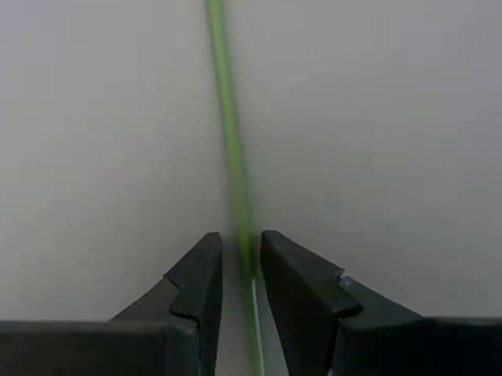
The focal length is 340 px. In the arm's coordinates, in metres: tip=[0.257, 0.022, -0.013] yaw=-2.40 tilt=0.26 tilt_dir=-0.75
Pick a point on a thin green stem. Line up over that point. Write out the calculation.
Thin green stem: at (229, 123)
Where the gripper would land: (239, 250)
Offset right in the image ~ -0.004 m
Offset up in the image ~ 0.039 m
Image right, in the arm's axes = (cos(yaw), sin(yaw)) = (cos(-2.40), sin(-2.40)) = (-0.737, -0.675)
Image up, in the arm's axes = (-sin(yaw), cos(yaw)) = (0.675, -0.737)
Move = offset right * image right + offset up * image up = -0.004 * (-0.737, -0.675) + 0.039 * (0.675, -0.737) = (0.029, -0.026) m
Goal = tip + move = (0.257, 0.022) + (0.029, -0.026) = (0.286, -0.004) m
Distance to move = sqrt(0.029**2 + (-0.026)**2) = 0.039 m
Already lined up (within 0.02 m)? 0.039 >= 0.02, so no
